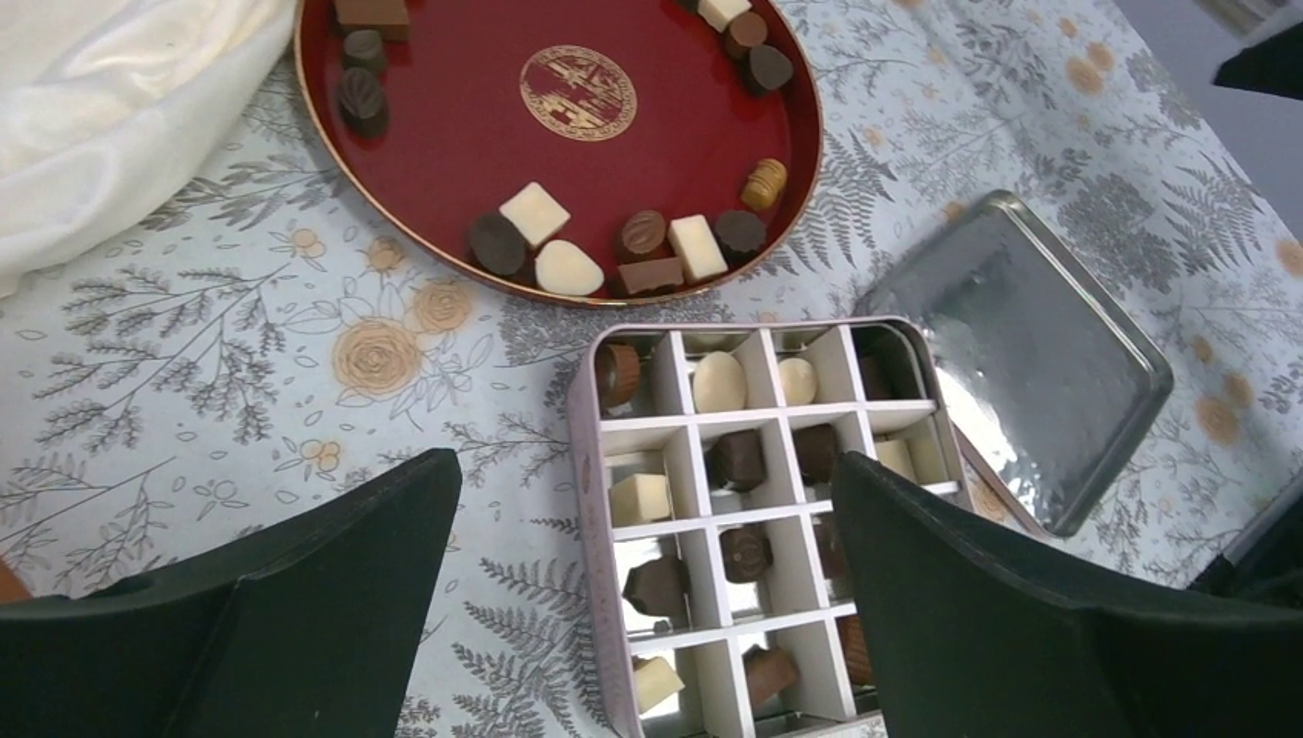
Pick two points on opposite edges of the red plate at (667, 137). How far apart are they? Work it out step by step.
Actual size ~ 27.8 cm
Edges: (331, 152), (819, 152)
Size in pixels = 819 - 331 = 488 px
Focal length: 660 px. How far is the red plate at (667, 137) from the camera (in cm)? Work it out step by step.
Depth = focal length * actual size / size in pixels = 660 * 27.8 / 488 = 37.6 cm
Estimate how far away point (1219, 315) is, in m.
0.506
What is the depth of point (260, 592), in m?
0.075
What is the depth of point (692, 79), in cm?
42.4
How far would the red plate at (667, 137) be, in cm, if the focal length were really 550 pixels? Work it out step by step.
Depth = focal length * actual size / size in pixels = 550 * 27.8 / 488 = 31.3 cm
